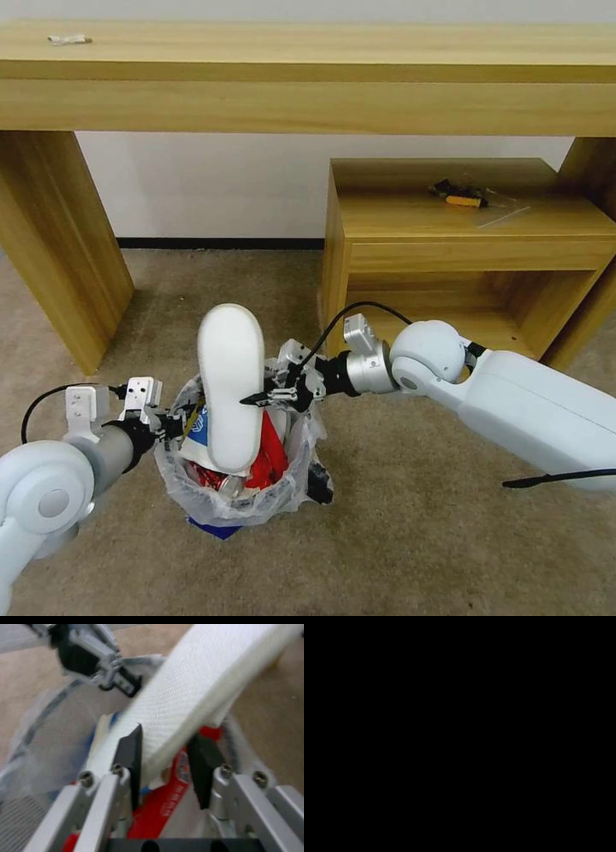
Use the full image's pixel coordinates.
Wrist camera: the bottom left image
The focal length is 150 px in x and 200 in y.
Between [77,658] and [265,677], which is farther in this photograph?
[265,677]

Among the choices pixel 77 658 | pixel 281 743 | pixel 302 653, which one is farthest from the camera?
pixel 302 653

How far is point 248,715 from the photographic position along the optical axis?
2.089 ft

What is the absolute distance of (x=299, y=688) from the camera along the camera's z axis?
67.1 cm

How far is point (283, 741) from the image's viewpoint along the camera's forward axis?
0.564 metres

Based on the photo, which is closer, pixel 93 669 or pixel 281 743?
pixel 93 669

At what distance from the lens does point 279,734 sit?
580mm

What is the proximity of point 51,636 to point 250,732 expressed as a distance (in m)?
0.663

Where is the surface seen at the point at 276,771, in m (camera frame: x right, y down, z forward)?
(0.425, 0.085, 0.515)

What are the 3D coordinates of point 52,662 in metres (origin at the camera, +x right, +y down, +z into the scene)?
(-0.607, -0.346, 0.922)

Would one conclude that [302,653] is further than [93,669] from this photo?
Yes

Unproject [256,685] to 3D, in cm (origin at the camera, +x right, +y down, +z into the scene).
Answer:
(49.1, -18.5, 70.9)

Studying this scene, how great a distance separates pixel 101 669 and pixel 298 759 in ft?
2.223

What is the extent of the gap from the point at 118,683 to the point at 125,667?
0.017 metres

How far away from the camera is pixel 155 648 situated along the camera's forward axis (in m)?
0.934

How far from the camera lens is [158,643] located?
975mm

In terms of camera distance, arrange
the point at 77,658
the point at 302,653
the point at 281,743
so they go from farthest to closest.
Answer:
the point at 302,653 → the point at 281,743 → the point at 77,658

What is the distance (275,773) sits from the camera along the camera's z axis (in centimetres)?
51.4

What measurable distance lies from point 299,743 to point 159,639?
83.0 cm

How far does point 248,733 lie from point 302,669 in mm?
433

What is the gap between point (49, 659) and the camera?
934 mm

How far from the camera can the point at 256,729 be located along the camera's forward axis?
0.603 metres

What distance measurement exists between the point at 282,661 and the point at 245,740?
1.532 feet
